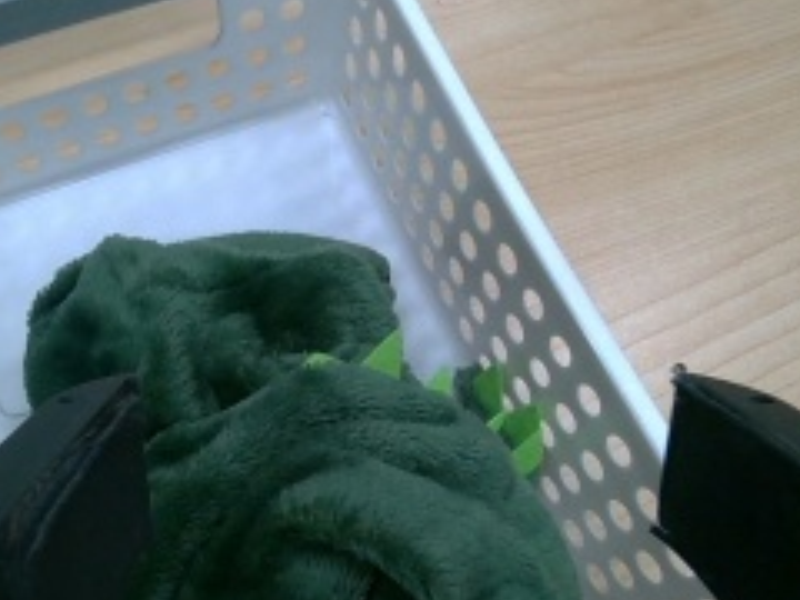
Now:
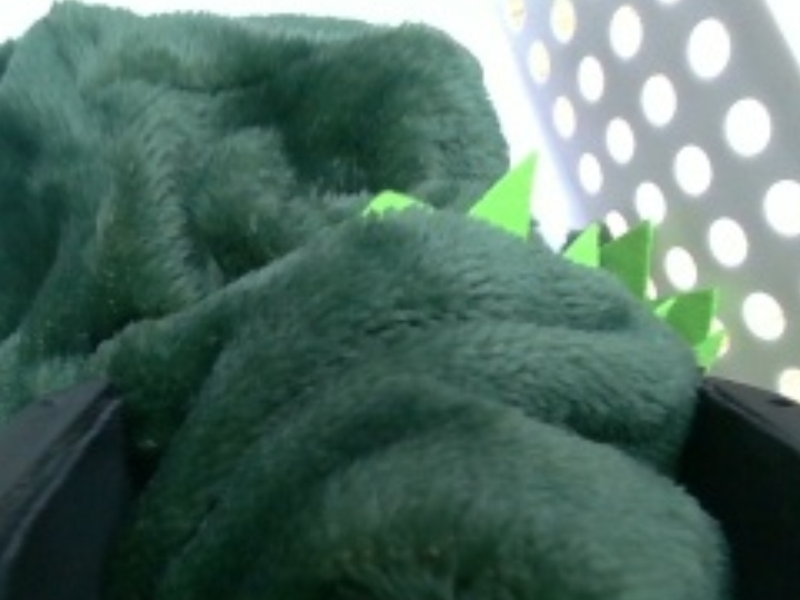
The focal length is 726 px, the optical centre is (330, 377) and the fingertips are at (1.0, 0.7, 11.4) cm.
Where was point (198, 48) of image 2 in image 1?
[200, 265]
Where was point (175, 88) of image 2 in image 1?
[185, 290]
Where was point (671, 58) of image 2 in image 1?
[492, 262]
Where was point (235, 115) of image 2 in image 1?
[223, 305]
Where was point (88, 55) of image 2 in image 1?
[129, 271]
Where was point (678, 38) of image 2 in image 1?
[493, 251]
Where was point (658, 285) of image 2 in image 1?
[512, 400]
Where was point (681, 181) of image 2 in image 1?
[511, 335]
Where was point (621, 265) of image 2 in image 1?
[485, 388]
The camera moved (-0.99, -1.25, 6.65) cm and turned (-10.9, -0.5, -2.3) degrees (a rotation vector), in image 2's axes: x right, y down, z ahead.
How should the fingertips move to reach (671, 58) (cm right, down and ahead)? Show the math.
Same point in image 1: (492, 262)
Lens distortion: small
Without the rotation = (492, 262) rotated by (10.9, 0.5, 2.3) degrees = (514, 121)
Shift in x = 514 − 671 = -157 px
Pixels from centre = 514 − 330 = 184 px
Depth = (focal length × move right − pixels from centre × move ahead) ÷ shift = (726 × (-0.99) − 184 × 6.65) ÷ (-157) = (-718.74 − 1223.6) ÷ (-157) = -1942.34 ÷ (-157) = 12.4 cm
Right of the camera = (x − centre x) × depth ÷ focal length = (671 − 330) × 12.4 ÷ 726 = 5.8 cm
Down from the camera = (y − centre y) × depth ÷ focal length = (58 − 377) × 12.4 ÷ 726 = -5.4 cm
Offset = (right, down, depth) − fingertips = (5.8, -5.4, 12.4) − (1.0, 0.7, 11.4) = (4.8, -6.1, 1.0) cm
Is that point where the fingertips would close? no
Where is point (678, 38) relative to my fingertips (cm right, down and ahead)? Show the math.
Same point in image 1: (493, 251)
Lens distortion: small
Without the rotation = (493, 251) rotated by (10.9, 0.5, 2.3) degrees = (517, 109)
Shift in x = 517 − 678 = -161 px
Pixels from centre = 517 − 330 = 187 px
Depth = (focal length × move right − pixels from centre × move ahead) ÷ shift = (726 × (-0.99) − 187 × 6.65) ÷ (-161) = (-718.74 − 1243.55) ÷ (-161) = -1962.29 ÷ (-161) = 12.2 cm
Right of the camera = (x − centre x) × depth ÷ focal length = (678 − 330) × 12.2 ÷ 726 = 5.8 cm
Down from the camera = (y − centre y) × depth ÷ focal length = (38 − 377) × 12.2 ÷ 726 = -5.7 cm
Offset = (right, down, depth) − fingertips = (5.8, -5.7, 12.2) − (1.0, 0.7, 11.4) = (4.8, -6.4, 0.8) cm
Is that point where the fingertips would close? no
